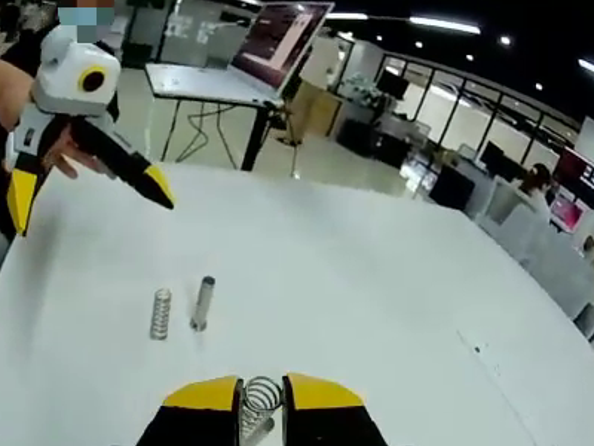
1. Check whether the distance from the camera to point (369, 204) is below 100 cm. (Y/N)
Y.
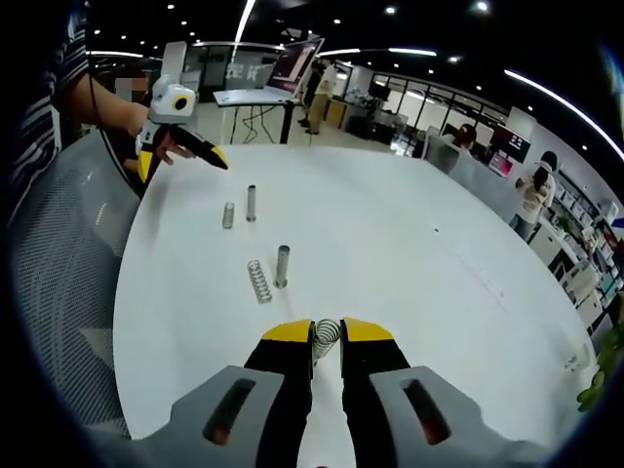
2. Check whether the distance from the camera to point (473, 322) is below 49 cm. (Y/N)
Y.
